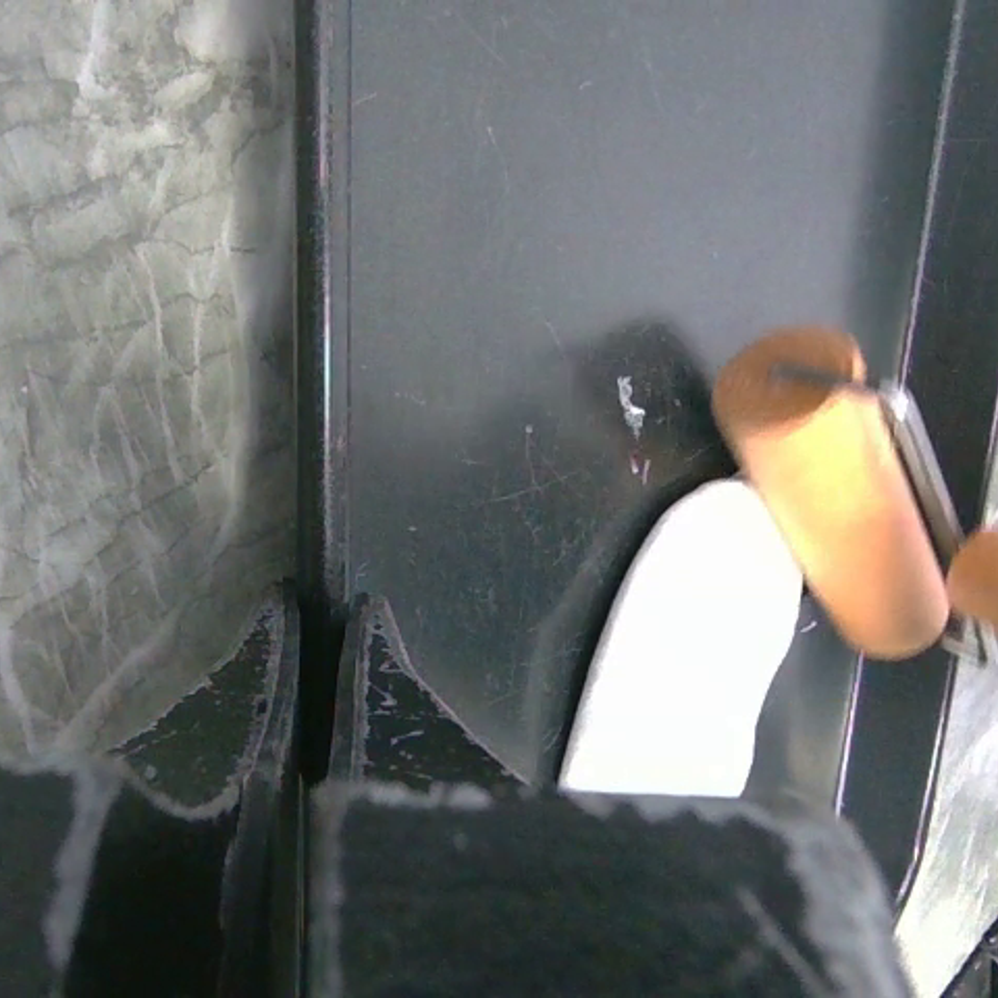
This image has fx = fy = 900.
If someone accidentally deleted half the image and the wooden roller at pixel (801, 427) vanished, which half went, left or right?
(A) left
(B) right
Answer: (B)
If the photo were rotated a quarter turn clockwise, would the wooden roller end up nearer the bottom or top?
(A) top
(B) bottom
Answer: (B)
